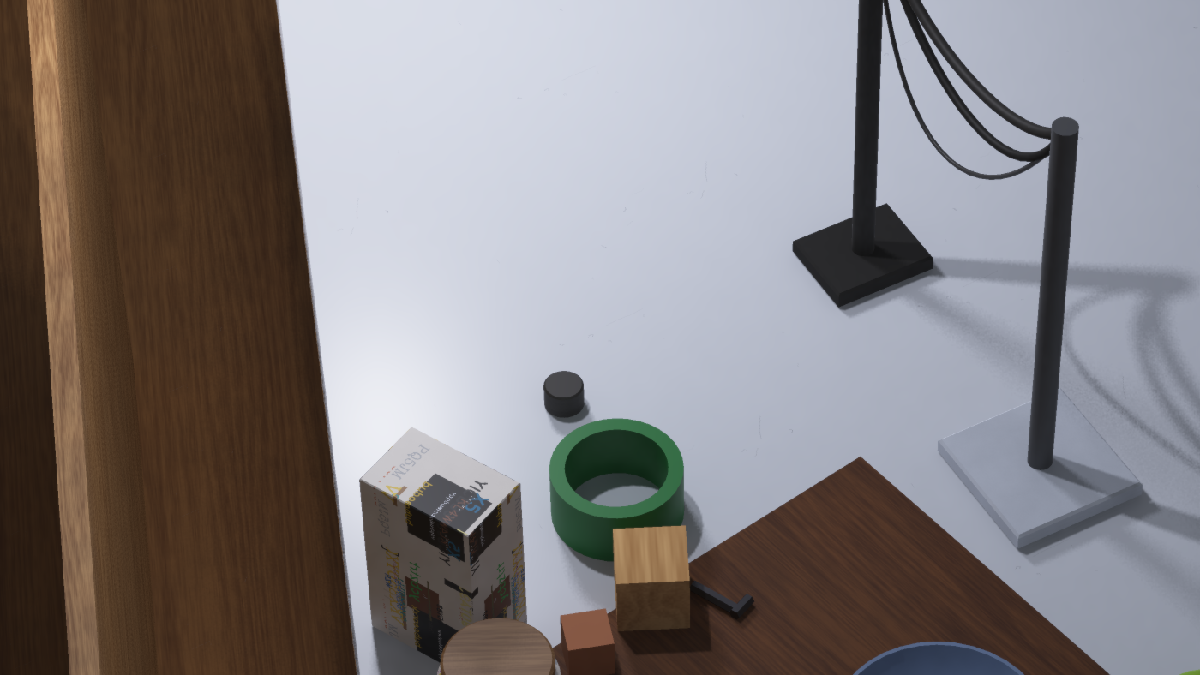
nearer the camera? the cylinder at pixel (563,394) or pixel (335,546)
cylinder at pixel (563,394)
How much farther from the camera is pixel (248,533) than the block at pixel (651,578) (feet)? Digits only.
3.9
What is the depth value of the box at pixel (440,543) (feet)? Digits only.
10.3
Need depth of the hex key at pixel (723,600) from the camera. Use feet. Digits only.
10.7
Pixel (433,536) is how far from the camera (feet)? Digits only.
10.3
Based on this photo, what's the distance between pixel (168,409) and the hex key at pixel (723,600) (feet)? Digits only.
4.5
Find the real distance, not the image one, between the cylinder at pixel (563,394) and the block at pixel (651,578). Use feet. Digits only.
0.7
